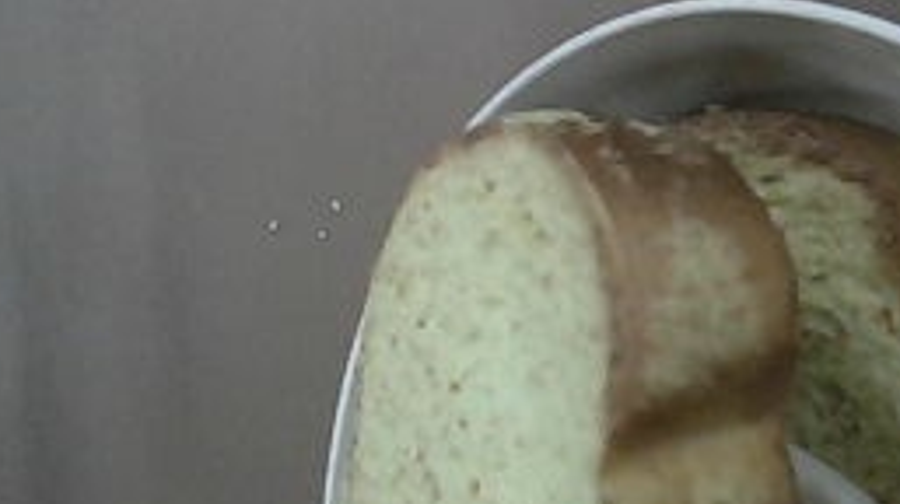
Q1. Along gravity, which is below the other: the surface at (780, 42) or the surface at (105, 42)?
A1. The surface at (105, 42)

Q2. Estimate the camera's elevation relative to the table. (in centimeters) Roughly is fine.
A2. 17cm

